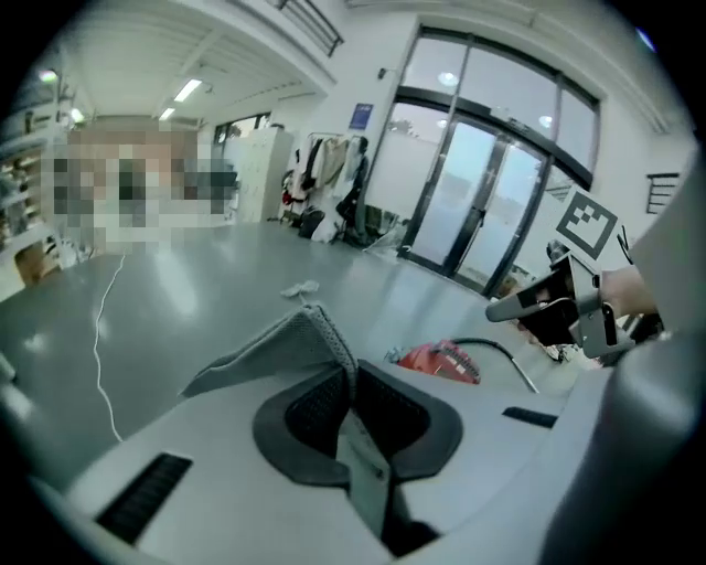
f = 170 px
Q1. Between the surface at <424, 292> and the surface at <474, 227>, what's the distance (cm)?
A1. 149.9cm

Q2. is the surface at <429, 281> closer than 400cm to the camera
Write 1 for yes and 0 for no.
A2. 1

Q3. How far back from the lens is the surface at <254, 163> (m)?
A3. 2.466m

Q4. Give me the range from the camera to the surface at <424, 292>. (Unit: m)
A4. 1.751m

